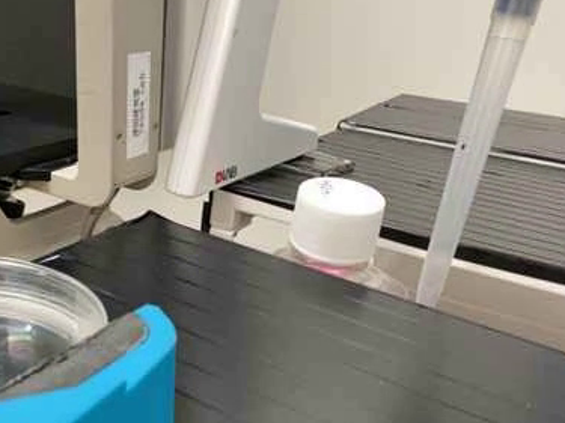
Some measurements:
camera to the surface at (449, 274) distance pls Answer: around 31.5 centimeters
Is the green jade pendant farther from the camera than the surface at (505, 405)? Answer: not in this picture
Locate a pipette and estimate the distance from the camera (centimeters). Answer: (475, 142), 28.2 centimeters
